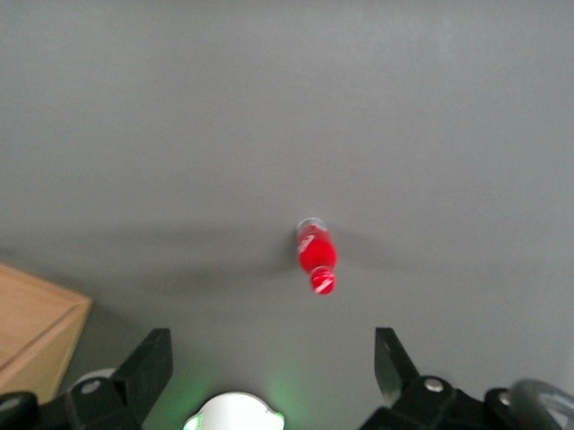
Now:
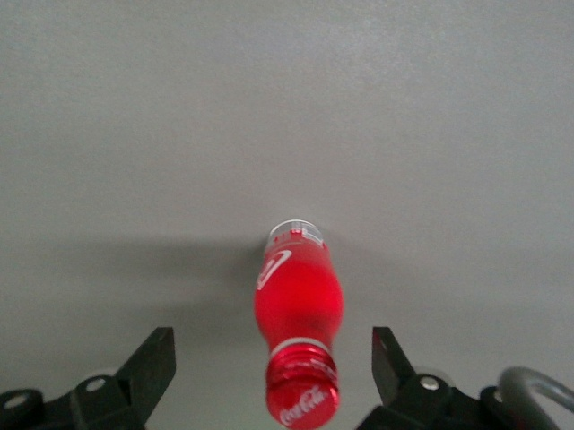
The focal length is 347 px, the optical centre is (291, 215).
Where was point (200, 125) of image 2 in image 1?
[258, 175]
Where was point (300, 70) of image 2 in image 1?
[308, 145]
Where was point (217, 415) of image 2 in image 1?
[269, 326]
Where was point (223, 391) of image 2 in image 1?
[272, 313]
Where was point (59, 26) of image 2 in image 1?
[187, 130]
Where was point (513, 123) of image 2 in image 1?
[420, 166]
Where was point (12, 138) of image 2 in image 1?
[162, 186]
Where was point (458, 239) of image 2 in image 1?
[394, 227]
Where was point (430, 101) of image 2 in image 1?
[375, 157]
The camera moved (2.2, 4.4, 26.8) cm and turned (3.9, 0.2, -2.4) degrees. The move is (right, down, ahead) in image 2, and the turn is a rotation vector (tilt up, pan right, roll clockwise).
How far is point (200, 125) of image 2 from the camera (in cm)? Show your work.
Same point in image 1: (258, 175)
Lens distortion: small
Without the rotation = (258, 175) rotated by (-3.9, -0.2, 2.4) degrees = (258, 197)
Disparity in y = 197 − 125 = 72 px
Pixels from centre = 197 − 215 = -18 px
Depth = (focal length × move down − pixels from centre × move ahead) ÷ disparity = (347 × 4.4 − (-18) × 26.8) ÷ 72 = (1526.8 − (-482.4)) ÷ 72 = 2009.2 ÷ 72 = 27.9 cm
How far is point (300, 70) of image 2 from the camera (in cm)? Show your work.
Same point in image 1: (308, 145)
Lens distortion: small
Without the rotation = (308, 145) rotated by (-3.9, -0.2, 2.4) degrees = (309, 170)
Disparity in y = 170 − 70 = 100 px
Pixels from centre = 170 − 215 = -45 px
Depth = (focal length × move down − pixels from centre × move ahead) ÷ disparity = (347 × 4.4 − (-45) × 26.8) ÷ 100 = (1526.8 − (-1206)) ÷ 100 = 2732.8 ÷ 100 = 27.3 cm
